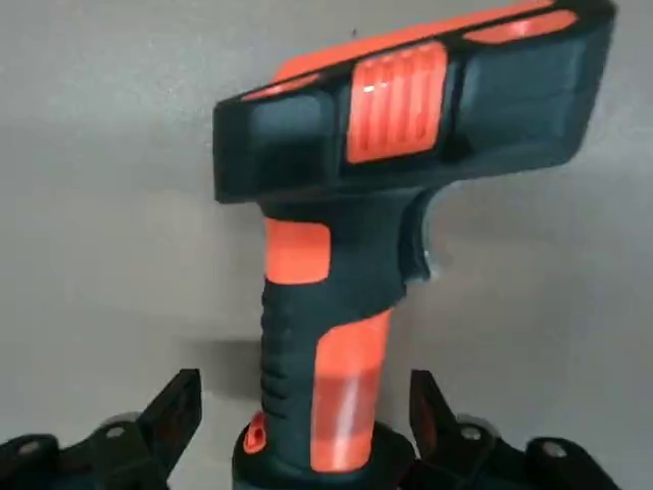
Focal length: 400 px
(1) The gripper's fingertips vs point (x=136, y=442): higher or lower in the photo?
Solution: higher
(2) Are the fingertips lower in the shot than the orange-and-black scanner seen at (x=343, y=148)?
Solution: yes
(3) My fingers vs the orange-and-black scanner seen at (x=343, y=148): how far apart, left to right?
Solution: right: 13 millimetres
